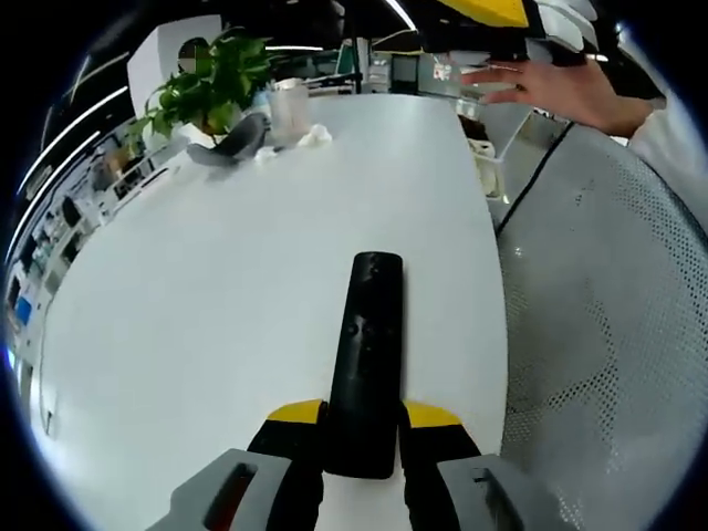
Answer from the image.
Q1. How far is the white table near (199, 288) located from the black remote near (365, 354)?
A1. 178mm

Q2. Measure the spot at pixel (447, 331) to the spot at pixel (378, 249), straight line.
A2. 92mm

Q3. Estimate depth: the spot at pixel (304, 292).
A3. 178mm

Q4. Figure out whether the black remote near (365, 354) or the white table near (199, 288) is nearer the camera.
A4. the black remote

